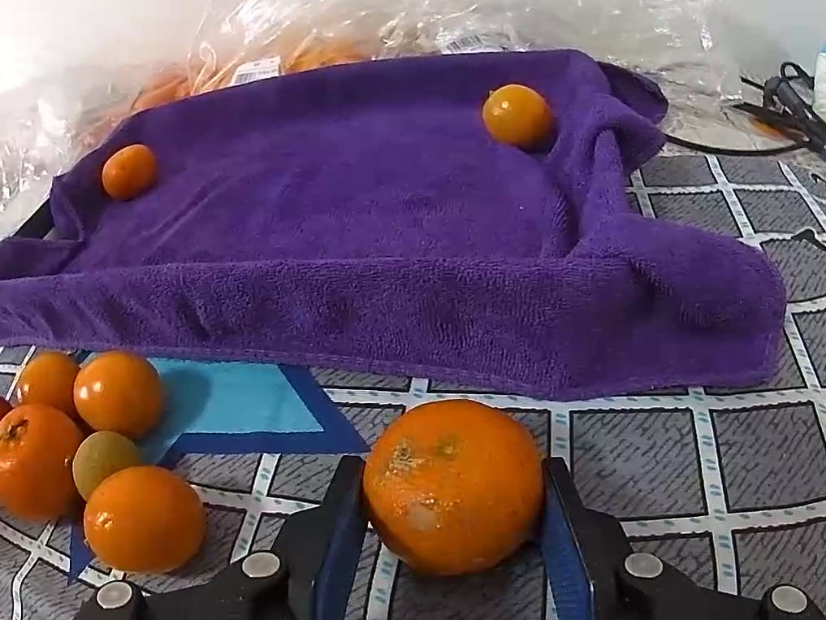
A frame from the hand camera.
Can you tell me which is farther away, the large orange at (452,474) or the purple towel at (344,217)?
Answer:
the purple towel
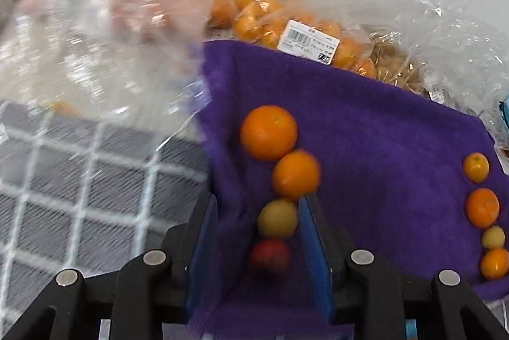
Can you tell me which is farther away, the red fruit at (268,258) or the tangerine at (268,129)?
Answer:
the tangerine
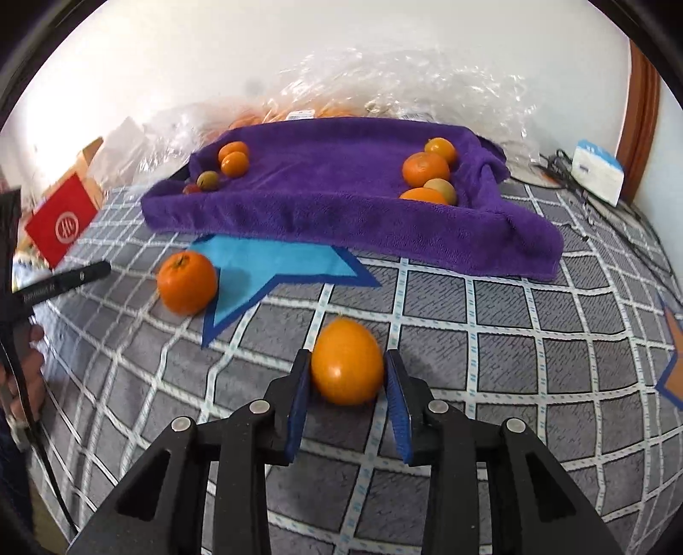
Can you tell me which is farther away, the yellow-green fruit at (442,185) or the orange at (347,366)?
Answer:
the yellow-green fruit
